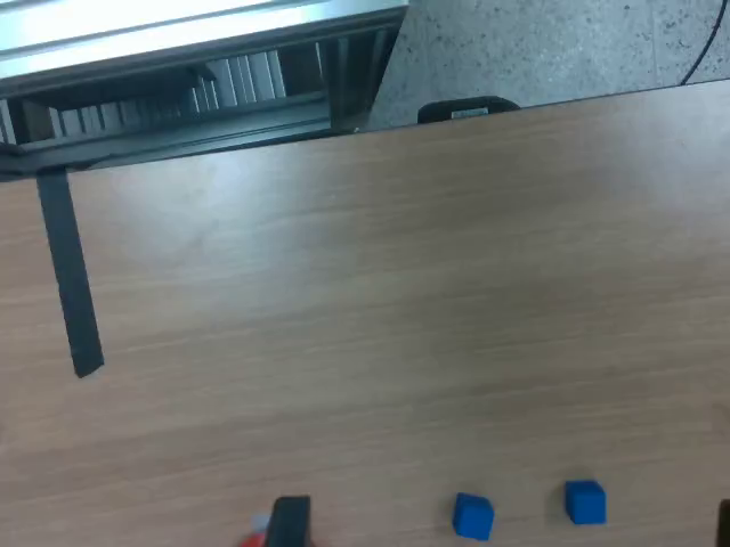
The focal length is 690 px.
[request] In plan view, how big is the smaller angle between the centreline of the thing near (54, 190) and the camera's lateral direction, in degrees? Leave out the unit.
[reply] 81
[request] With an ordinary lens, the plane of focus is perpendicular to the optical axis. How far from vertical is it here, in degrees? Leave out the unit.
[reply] 84
